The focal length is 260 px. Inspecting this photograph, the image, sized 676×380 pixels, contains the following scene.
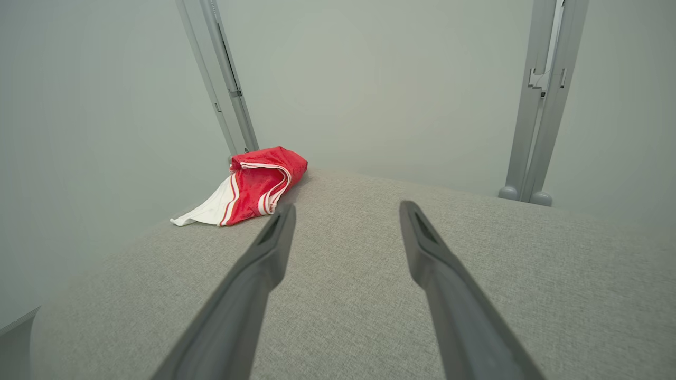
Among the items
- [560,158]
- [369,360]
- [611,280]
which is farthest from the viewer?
[560,158]

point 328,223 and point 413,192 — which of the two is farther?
point 413,192

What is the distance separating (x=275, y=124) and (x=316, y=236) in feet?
2.60

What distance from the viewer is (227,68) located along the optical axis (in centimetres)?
100.8

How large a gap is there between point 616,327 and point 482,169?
501mm

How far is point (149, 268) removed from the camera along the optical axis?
34.3 centimetres

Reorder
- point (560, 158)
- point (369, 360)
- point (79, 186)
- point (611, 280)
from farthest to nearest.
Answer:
point (79, 186) > point (560, 158) > point (611, 280) > point (369, 360)

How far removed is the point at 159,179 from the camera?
91.1cm

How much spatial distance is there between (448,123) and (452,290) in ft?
2.11

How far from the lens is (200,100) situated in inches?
38.63

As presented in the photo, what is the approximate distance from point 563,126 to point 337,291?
563 mm

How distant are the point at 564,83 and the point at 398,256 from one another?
49.0 cm

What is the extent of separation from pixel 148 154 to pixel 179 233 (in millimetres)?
633

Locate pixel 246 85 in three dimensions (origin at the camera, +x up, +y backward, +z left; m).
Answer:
(0.412, -1.025, 0.355)

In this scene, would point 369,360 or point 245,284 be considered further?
point 369,360

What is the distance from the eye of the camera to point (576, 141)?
50.0 cm

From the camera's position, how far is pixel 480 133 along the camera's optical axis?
1.969ft

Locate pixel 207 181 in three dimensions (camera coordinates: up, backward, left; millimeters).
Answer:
(33, -1052, 520)

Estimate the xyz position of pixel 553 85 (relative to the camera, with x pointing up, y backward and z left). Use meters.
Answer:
(0.200, -0.483, -0.417)

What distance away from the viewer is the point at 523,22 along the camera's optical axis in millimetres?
466

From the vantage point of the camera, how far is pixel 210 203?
1.559 ft

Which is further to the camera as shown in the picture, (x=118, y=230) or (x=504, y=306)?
(x=118, y=230)

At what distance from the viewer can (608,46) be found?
41.1 centimetres
